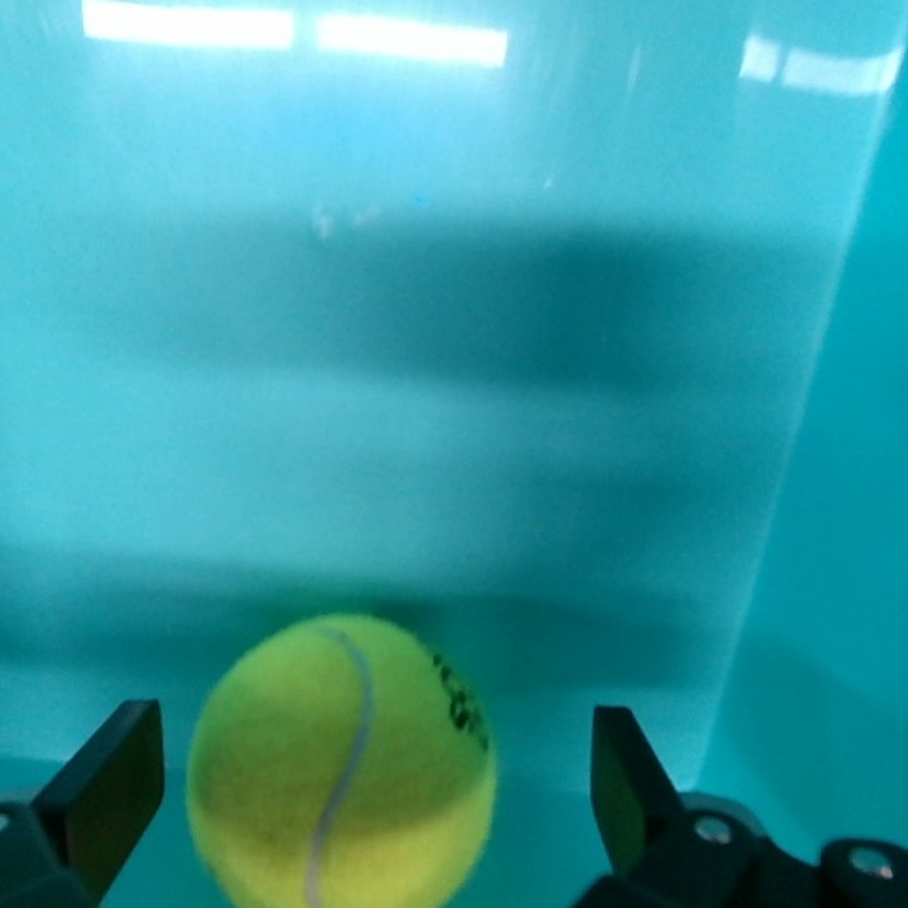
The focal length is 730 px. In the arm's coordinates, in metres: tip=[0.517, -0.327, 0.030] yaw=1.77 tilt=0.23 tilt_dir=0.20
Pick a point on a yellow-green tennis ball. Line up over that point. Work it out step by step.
Yellow-green tennis ball: at (341, 765)
Going straight down, the gripper lands at: (384, 723)
Error right in the picture ~ -0.008 m
Error up in the picture ~ 0.008 m (measured parallel to the ground, though from here the point appears below the landing spot)
Picture right, in the arm's axes = (cos(yaw), sin(yaw)) = (cos(1.77), sin(1.77)) = (-0.198, 0.980)
Picture up, in the arm's axes = (-sin(yaw), cos(yaw)) = (-0.980, -0.198)
Move = error right * picture right + error up * picture up = -0.008 * (-0.198, 0.980) + 0.008 * (-0.980, -0.198) = (-0.006, -0.009) m
New position = tip + move = (0.517, -0.327) + (-0.006, -0.009) = (0.511, -0.336) m
Length of the move = sqrt((-0.006)**2 + (-0.009)**2) = 0.011 m
Lined up already (within 0.02 m)? 0.011 < 0.02, so yes
